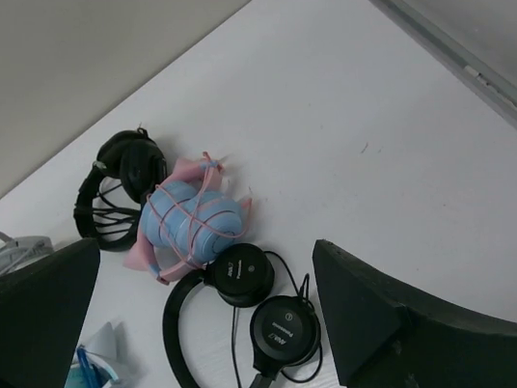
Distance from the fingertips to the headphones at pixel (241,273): 10.8 inches.
